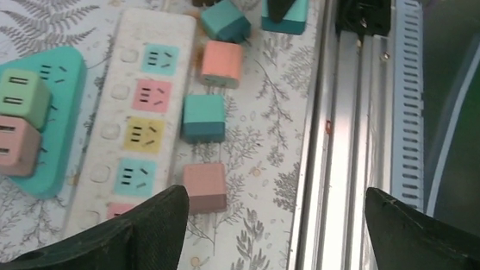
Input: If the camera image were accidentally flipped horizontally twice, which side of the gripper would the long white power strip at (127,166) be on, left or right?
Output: Left
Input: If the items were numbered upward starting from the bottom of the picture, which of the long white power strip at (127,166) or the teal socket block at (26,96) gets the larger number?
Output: The teal socket block
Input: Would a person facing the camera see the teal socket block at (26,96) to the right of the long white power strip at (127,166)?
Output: Yes
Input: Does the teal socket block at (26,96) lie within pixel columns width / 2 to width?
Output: No
